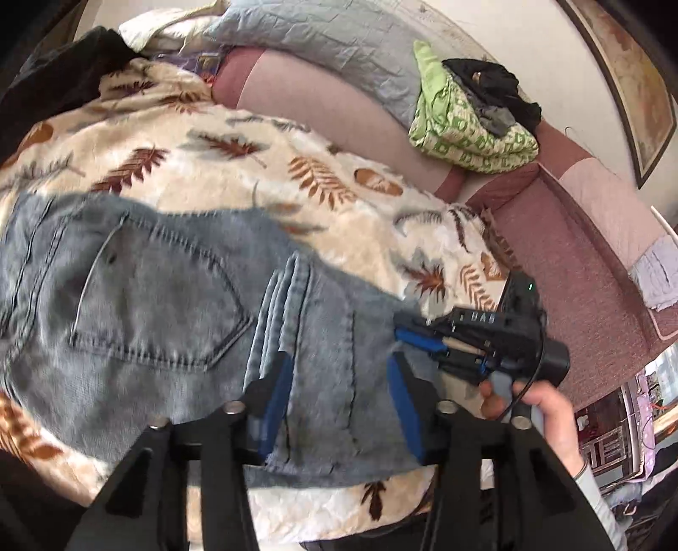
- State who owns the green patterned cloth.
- Can't tell from the photo.
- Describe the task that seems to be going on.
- Someone seems to be folding a pair of jeans using hand-held grippers.
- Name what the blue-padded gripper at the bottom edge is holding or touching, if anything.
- Its open jaws are over grey denim; contact is unclear.
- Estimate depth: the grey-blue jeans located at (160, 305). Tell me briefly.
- The camera is 14.6 cm from the grey-blue jeans located at (160, 305).
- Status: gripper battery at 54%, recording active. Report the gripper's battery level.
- The gripper battery is at 54%.
